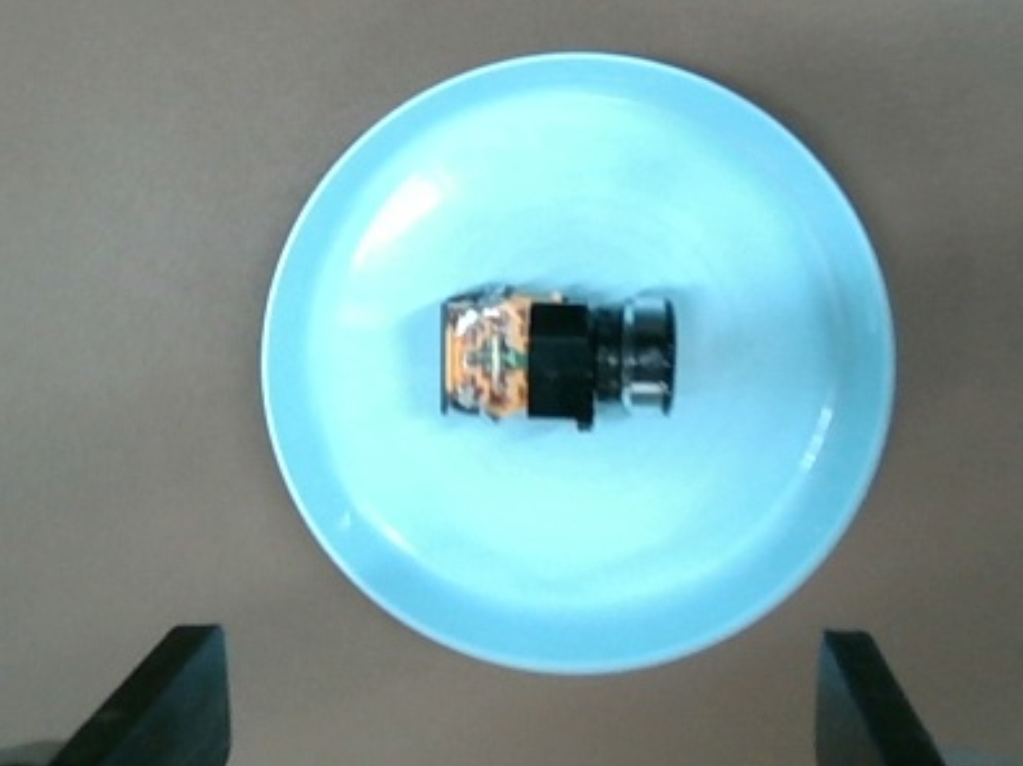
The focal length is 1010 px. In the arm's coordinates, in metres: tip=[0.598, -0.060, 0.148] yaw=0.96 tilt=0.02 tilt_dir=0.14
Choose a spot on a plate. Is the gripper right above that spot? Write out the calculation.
Plate: pixel (578, 555)
Where the gripper would land: (545, 455)
Gap right in the picture ~ 0.010 m
Gap up in the picture ~ -0.033 m
Picture right, in the arm's axes = (cos(yaw), sin(yaw)) = (cos(0.96), sin(0.96)) = (0.574, 0.819)
Picture up, in the arm's axes = (-sin(yaw), cos(yaw)) = (-0.819, 0.574)
Move = gap right * picture right + gap up * picture up = 0.010 * (0.574, 0.819) + (-0.033) * (-0.819, 0.574) = (0.033, -0.011) m
Target = tip + move = (0.598, -0.060) + (0.033, -0.011) = (0.631, -0.071) m
Length of the move = sqrt(0.033**2 + (-0.011)**2) = 0.035 m
Lined up (within 0.02 m)? 0.035 >= 0.02, so no
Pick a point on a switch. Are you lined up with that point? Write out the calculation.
Switch: pixel (552, 358)
Where the gripper would land: (545, 455)
Gap right in the picture ~ 0.004 m
Gap up in the picture ~ 0.034 m
Picture right, in the arm's axes = (cos(yaw), sin(yaw)) = (cos(0.96), sin(0.96)) = (0.574, 0.819)
Picture up, in the arm's axes = (-sin(yaw), cos(yaw)) = (-0.819, 0.574)
Move = gap right * picture right + gap up * picture up = 0.004 * (0.574, 0.819) + 0.034 * (-0.819, 0.574) = (-0.026, 0.023) m
Target = tip + move = (0.598, -0.060) + (-0.026, 0.023) = (0.572, -0.037) m
Length of the move = sqrt((-0.026)**2 + 0.023**2) = 0.035 m
Lined up (within 0.02 m)? 0.035 >= 0.02, so no
